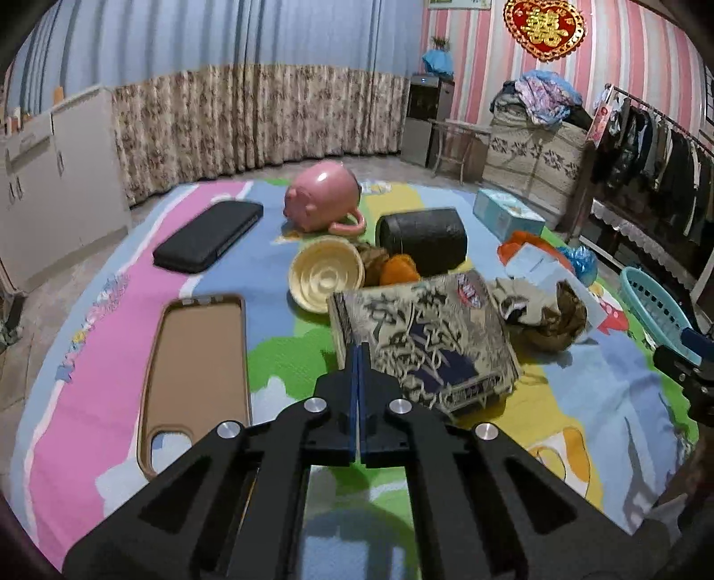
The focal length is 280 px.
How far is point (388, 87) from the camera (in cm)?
232.7
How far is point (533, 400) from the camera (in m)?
0.158
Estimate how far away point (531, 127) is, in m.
1.510
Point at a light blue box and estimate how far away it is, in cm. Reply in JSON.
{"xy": [502, 212], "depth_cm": 34.8}
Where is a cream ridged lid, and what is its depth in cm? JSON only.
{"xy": [328, 264], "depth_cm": 22.3}
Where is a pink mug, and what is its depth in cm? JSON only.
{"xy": [323, 194], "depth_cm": 28.9}
